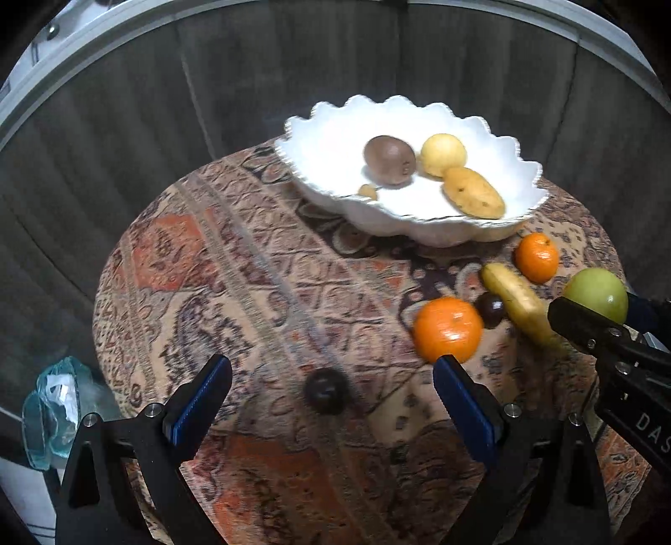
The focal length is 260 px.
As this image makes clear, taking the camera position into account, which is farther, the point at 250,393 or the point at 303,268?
the point at 303,268

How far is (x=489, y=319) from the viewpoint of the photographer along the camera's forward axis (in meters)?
0.165

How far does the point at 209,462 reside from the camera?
125 millimetres

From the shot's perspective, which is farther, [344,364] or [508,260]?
[508,260]

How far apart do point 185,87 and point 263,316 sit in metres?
0.388

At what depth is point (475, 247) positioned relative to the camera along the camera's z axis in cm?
21.6

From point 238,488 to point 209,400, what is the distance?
0.296 ft

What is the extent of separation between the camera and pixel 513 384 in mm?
144

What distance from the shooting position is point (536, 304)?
153mm

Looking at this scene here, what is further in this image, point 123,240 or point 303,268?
point 123,240

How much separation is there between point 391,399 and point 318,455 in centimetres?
5.8

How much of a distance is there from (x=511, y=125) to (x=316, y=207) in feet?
1.295

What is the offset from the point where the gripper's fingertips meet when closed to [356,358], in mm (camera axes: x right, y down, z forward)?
(16, 15, 38)

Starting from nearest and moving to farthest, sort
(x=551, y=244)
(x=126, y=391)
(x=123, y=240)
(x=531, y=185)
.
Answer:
(x=126, y=391), (x=551, y=244), (x=531, y=185), (x=123, y=240)

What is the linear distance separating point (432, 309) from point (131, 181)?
0.480 metres

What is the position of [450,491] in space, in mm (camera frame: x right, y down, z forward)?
(73, 128, 108)

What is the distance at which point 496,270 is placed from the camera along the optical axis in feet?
0.586

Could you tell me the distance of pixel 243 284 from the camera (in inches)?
8.15

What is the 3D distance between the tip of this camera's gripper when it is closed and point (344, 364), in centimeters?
4.1

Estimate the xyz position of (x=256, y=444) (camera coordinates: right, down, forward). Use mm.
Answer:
(-48, 100, 135)

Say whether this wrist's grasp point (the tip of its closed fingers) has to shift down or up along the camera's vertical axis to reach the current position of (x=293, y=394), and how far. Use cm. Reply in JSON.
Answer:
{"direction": "down", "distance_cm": 3.6}

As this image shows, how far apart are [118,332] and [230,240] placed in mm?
149

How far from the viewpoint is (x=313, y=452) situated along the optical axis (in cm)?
13.2

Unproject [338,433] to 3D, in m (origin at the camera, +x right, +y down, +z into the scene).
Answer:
(0.004, 0.091, 0.139)

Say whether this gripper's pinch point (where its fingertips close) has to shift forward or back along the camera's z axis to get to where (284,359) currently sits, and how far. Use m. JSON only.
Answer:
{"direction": "forward", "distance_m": 0.038}

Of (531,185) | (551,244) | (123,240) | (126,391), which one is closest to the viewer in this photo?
(126,391)

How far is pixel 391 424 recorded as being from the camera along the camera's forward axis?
14.1 cm
